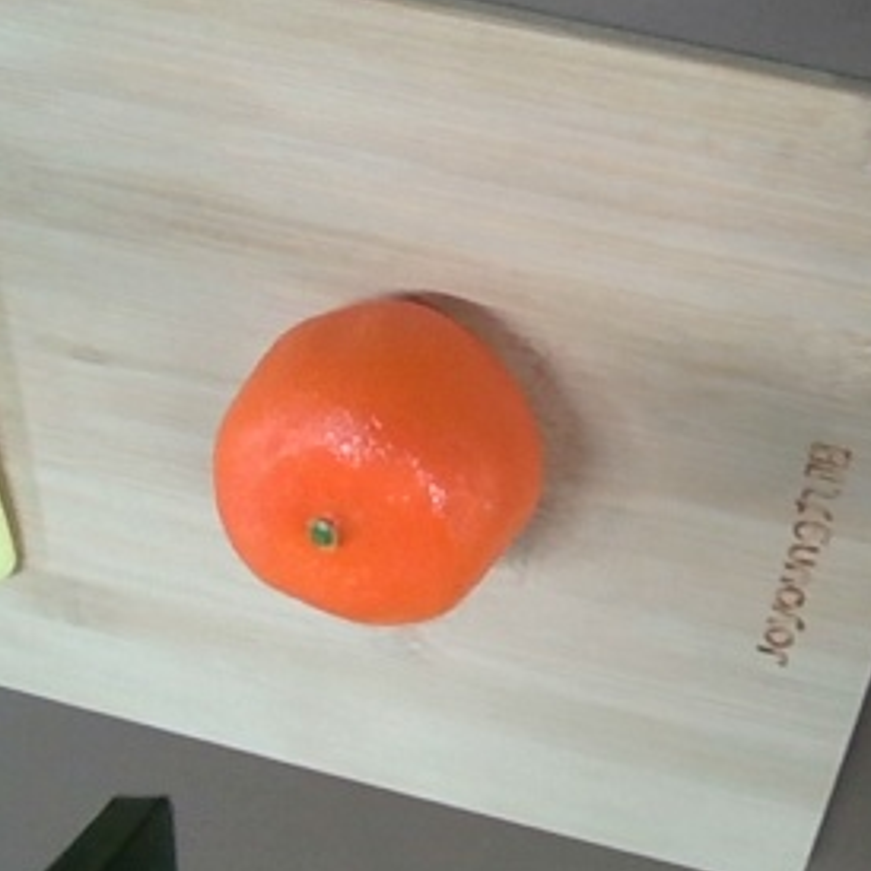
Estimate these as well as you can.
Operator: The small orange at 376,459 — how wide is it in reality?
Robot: 7.4cm
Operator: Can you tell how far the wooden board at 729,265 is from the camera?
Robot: 28.6cm
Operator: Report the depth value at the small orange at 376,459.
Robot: 26.5cm
